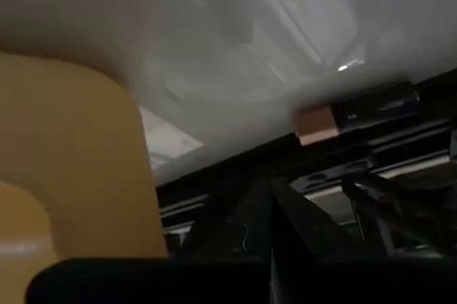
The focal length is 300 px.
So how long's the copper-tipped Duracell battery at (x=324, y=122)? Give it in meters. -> 0.05 meters
